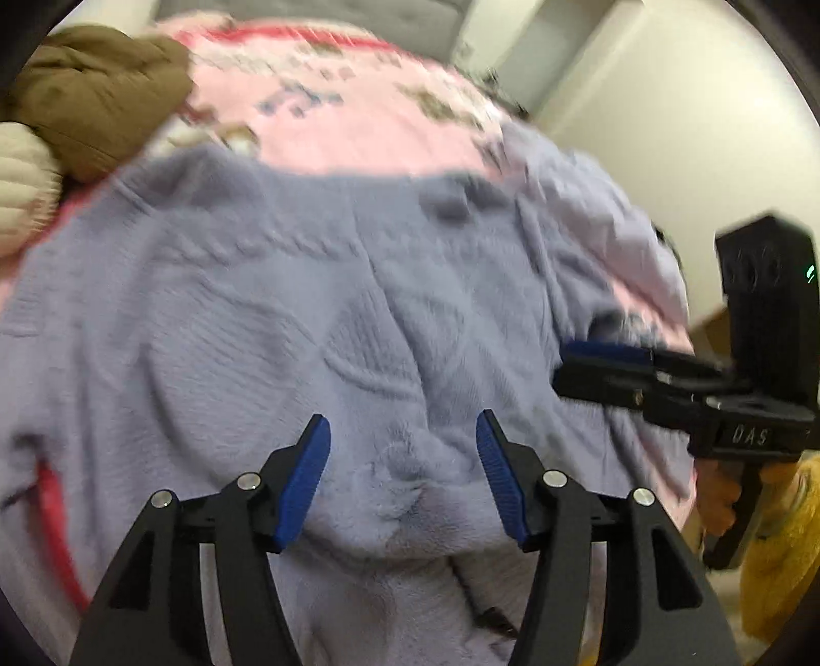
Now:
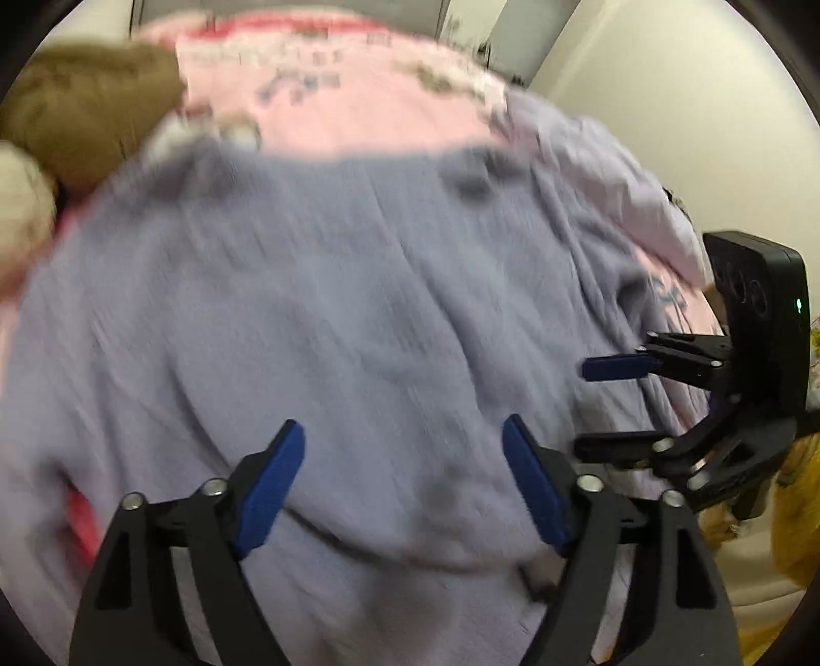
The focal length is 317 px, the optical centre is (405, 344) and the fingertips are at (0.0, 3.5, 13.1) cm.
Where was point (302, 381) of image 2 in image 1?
[266, 387]
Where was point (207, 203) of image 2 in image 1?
[198, 204]
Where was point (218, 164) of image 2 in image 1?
[212, 169]
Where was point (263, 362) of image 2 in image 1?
[233, 366]
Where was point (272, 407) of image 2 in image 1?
[238, 409]
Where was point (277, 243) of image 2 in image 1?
[257, 249]
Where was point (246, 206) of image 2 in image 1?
[233, 211]
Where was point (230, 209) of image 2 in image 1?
[218, 212]
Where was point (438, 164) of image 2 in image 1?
[419, 188]
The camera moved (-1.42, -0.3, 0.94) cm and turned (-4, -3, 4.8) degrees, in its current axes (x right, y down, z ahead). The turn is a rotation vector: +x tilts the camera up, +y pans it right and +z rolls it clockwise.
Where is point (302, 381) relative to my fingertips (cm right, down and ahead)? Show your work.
Same point in image 1: (266, 387)
Lens distortion: too large to triangulate
Estimated depth ≈ 15.6 cm
Right of the camera ≈ -5.3 cm
Down from the camera ≈ 1.9 cm
From the fingertips = (right, down, depth) - fingertips = (-5.3, 1.9, 15.6) - (0.0, 3.5, 13.1) = (-5.3, -1.6, 2.5) cm
Between the fingers? no
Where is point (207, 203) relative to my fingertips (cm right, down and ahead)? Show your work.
Same point in image 1: (198, 204)
Lens distortion: too large to triangulate
Estimated depth ≈ 16.6 cm
Right of the camera ≈ -13.4 cm
Down from the camera ≈ -9.5 cm
From the fingertips = (right, down, depth) - fingertips = (-13.4, -9.5, 16.6) - (0.0, 3.5, 13.1) = (-13.4, -13.0, 3.5) cm
Between the fingers? no
